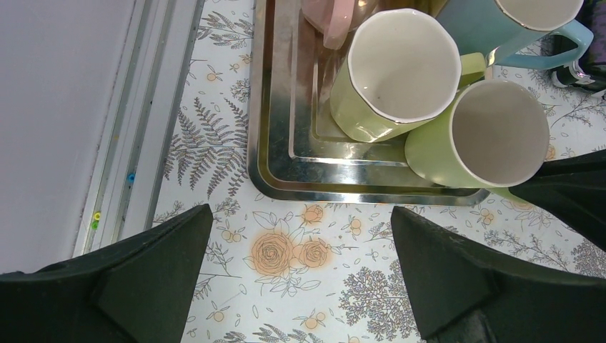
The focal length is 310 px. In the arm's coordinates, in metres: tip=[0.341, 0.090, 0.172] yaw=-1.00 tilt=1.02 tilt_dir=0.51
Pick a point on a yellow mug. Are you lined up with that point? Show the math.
Yellow mug: pixel (400, 64)
Where the gripper would land if lowered vertically: (286, 216)
Error right in the picture ≈ 0.096 m
Error up in the picture ≈ 0.132 m
Picture right, in the arm's axes = (cos(yaw), sin(yaw)) = (cos(-1.00), sin(-1.00)) = (0.540, -0.841)
Picture up, in the arm's axes = (-sin(yaw), cos(yaw)) = (0.841, 0.540)
Move = error right × picture right + error up × picture up = 0.096 × (0.540, -0.841) + 0.132 × (0.841, 0.540) = (0.163, -0.009) m
Goal = tip + move = (0.341, 0.090) + (0.163, -0.009) = (0.504, 0.081) m
Distance to move = √(0.163² + (-0.009)²) = 0.163 m
Lined up (within 0.02 m)? 0.163 ≥ 0.02, so no
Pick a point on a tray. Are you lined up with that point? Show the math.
Tray: pixel (286, 179)
Where the gripper would land if lowered vertically: (286, 216)
Error right in the picture ≈ -0.001 m
Error up in the picture ≈ 0.037 m
Picture right, in the arm's axes = (cos(yaw), sin(yaw)) = (cos(-1.00), sin(-1.00)) = (0.540, -0.841)
Picture up, in the arm's axes = (-sin(yaw), cos(yaw)) = (0.841, 0.540)
Move = error right × picture right + error up × picture up = -0.001 × (0.540, -0.841) + 0.037 × (0.841, 0.540) = (0.031, 0.021) m
Goal = tip + move = (0.341, 0.090) + (0.031, 0.021) = (0.372, 0.111) m
Distance to move = √(0.031² + 0.021²) = 0.037 m
Lined up (within 0.02 m)? 0.037 ≥ 0.02, so no
